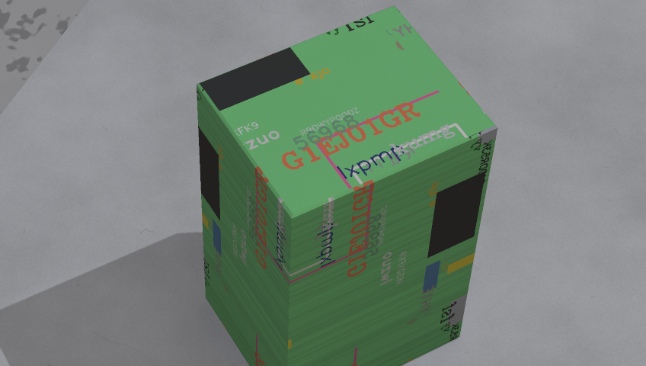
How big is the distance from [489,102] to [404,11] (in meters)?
0.063

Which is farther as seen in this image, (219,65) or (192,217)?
(219,65)

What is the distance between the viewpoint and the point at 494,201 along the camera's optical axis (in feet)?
2.063

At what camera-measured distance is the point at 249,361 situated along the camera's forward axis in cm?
57.4

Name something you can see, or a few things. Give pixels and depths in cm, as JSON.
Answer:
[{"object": "box", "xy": [342, 197], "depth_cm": 47.6}]

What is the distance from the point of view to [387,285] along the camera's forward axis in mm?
530

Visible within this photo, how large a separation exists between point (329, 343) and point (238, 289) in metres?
0.039

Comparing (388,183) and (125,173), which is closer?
(388,183)

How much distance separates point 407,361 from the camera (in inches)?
22.78

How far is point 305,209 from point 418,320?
0.346 feet

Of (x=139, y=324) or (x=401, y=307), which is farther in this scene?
(x=139, y=324)

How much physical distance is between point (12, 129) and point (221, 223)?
0.145 m

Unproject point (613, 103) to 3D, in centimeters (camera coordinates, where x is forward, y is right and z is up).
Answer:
(66.4, 12.2, 3.3)

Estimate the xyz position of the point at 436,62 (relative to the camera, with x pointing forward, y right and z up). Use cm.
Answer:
(51.0, 3.6, 3.9)

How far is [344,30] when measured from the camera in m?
0.518

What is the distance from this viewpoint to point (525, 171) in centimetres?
63.9

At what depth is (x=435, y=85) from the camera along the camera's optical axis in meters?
0.504

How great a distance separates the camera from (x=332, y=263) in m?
0.500
